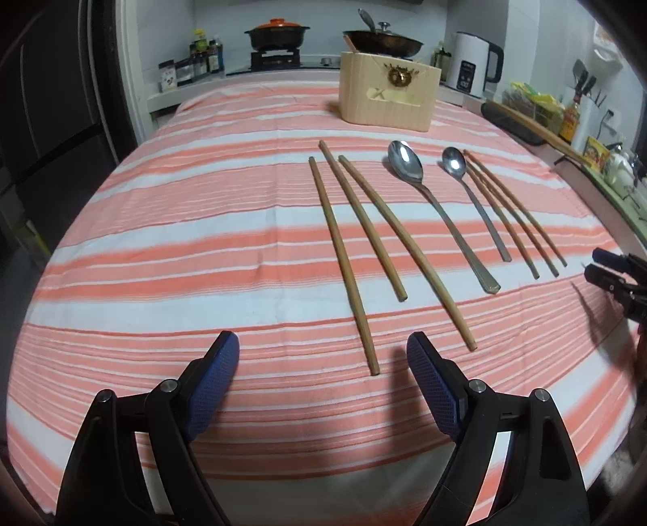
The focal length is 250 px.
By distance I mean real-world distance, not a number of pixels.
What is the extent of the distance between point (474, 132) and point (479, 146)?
0.101 m

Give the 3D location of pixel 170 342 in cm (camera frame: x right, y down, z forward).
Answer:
(-8.9, 4.4, 12.3)

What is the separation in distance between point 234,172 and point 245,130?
139 millimetres

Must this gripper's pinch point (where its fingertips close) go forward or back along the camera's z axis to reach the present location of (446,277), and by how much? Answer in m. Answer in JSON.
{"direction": "forward", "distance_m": 0.030}

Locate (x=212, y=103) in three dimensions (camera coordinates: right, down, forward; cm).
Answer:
(-27.5, -41.6, 49.2)

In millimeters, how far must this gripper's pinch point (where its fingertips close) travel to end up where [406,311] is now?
54

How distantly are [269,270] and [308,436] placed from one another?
0.103 m

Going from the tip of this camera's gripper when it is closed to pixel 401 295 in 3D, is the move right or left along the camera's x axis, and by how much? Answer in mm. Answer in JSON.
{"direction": "right", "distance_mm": 49}

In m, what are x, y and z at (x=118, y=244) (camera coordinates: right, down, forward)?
(-0.186, -0.021, 0.174)

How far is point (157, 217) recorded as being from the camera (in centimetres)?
19.8

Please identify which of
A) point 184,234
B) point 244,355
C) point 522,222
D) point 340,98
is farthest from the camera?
point 340,98

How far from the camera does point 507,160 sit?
33.4 centimetres

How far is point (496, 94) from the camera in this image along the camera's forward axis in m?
0.634

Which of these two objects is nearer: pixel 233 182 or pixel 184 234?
pixel 184 234

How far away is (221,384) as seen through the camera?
0.298ft

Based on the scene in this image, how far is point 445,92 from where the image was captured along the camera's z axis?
593 millimetres

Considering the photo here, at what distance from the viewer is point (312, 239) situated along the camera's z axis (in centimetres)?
18.0

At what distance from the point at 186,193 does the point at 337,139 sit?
0.205 metres

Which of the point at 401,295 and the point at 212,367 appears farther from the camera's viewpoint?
the point at 401,295

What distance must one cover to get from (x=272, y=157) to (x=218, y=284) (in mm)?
180

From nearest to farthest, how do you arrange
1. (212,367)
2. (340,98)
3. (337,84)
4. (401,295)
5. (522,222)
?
(212,367) < (401,295) < (522,222) < (340,98) < (337,84)

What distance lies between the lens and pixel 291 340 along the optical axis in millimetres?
129

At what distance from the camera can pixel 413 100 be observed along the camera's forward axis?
1.060ft

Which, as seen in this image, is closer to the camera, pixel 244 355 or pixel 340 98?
pixel 244 355

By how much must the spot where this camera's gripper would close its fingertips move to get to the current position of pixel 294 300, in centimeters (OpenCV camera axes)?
(-1.6, -1.5, 1.5)

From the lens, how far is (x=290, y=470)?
0.085 metres

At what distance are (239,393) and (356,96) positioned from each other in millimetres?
410
